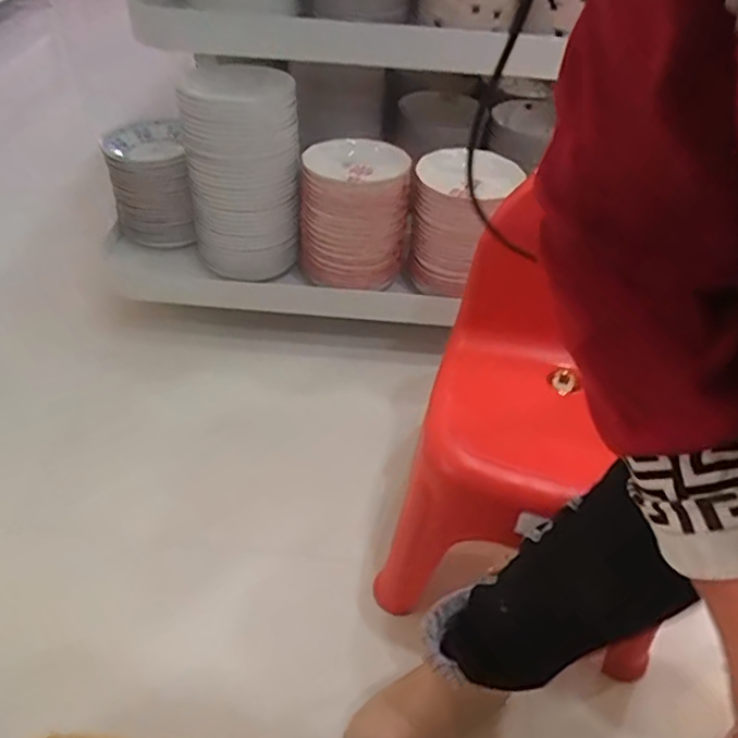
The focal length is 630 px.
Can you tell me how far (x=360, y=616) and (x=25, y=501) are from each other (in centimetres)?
75.9

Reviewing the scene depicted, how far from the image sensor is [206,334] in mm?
1252

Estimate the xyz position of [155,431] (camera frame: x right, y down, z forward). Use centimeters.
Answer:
(-43.2, 12.6, 127.8)

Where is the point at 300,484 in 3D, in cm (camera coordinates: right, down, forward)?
(-13.4, 22.9, 125.0)

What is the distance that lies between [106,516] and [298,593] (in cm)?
51.8

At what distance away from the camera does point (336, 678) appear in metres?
0.885

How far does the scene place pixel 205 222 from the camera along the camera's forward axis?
1.147 meters

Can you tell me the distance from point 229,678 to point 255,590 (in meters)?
0.121

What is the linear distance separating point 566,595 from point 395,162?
0.811 m

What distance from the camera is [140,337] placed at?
125.7 cm

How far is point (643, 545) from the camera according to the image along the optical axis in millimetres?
670

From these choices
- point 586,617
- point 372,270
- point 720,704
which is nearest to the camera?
point 586,617

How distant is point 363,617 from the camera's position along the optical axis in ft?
3.055

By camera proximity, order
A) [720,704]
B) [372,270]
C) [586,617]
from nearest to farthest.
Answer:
[586,617], [720,704], [372,270]

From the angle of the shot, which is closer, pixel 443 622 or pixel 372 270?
pixel 443 622

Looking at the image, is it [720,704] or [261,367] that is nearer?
[720,704]

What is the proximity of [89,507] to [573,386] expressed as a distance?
975 millimetres

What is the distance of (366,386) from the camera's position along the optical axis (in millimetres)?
1251

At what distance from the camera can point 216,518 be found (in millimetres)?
1217

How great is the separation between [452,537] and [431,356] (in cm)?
51.0

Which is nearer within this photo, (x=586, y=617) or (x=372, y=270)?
(x=586, y=617)

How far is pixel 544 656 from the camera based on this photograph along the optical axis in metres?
0.673

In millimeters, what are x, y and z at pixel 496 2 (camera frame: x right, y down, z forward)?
(203, -581, 1004)
